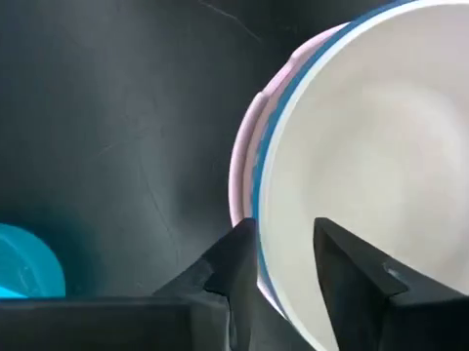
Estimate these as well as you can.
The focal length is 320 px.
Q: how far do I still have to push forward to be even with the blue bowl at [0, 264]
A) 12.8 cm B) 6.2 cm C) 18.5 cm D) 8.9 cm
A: D
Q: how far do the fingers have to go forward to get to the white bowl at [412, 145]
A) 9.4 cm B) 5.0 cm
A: A
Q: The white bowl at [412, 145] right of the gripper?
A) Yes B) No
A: A
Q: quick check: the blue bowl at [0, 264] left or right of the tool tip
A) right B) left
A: B
